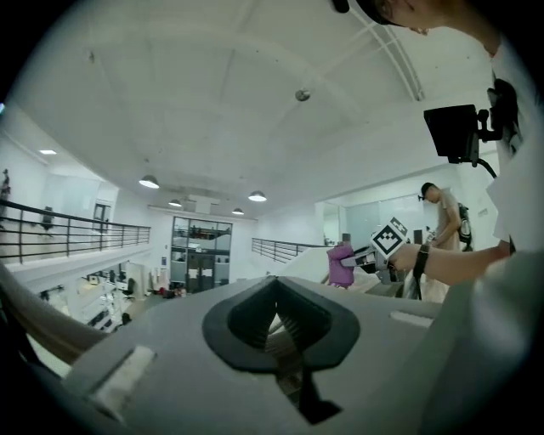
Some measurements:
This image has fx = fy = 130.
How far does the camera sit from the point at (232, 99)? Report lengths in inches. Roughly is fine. 75 in
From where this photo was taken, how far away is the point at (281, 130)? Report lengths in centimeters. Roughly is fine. 264 cm
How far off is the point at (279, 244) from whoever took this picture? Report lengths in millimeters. 4848 mm
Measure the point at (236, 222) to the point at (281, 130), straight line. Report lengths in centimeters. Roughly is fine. 560 cm
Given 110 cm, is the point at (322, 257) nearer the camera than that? no
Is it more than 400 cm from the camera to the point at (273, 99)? no
